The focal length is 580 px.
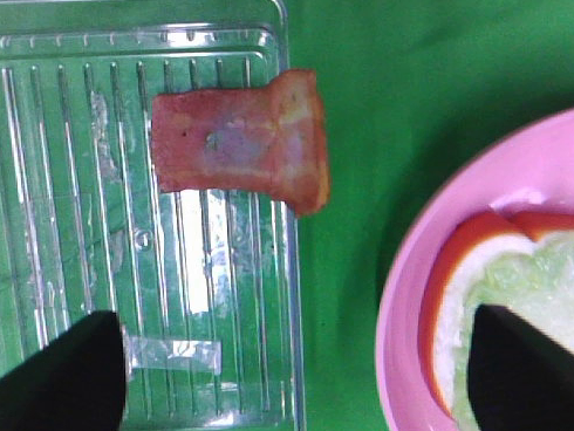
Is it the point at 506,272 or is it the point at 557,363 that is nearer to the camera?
the point at 557,363

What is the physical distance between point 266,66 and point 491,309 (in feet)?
0.52

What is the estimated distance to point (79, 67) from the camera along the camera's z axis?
242 mm

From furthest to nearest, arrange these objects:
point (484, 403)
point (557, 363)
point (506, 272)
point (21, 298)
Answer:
point (21, 298) → point (506, 272) → point (484, 403) → point (557, 363)

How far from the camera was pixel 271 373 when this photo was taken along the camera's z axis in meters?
0.27

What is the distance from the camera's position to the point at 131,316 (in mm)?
265

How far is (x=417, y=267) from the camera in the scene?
24.8 centimetres

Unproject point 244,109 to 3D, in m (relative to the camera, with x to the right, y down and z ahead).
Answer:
(-0.018, -0.045, 0.242)

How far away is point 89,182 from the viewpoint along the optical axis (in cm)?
25.3

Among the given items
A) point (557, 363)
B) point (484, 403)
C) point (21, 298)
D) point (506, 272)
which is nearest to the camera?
point (557, 363)

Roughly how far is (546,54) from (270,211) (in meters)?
0.14

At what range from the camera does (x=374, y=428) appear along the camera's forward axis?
28.1cm

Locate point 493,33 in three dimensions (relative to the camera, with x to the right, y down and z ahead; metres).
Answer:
(0.087, -0.077, 0.241)

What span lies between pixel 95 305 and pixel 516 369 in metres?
0.21

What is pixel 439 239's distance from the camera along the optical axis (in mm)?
250

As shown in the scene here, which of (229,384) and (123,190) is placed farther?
(229,384)

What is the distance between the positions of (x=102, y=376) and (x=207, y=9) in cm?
17.3

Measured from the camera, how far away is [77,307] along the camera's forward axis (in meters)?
0.27

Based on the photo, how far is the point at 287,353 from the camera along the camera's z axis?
0.889 feet

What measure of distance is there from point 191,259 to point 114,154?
0.06 m

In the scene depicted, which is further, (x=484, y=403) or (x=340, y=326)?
(x=340, y=326)

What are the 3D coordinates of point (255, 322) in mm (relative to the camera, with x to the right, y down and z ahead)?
(-14, 49, 267)

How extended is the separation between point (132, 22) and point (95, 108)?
0.04 meters
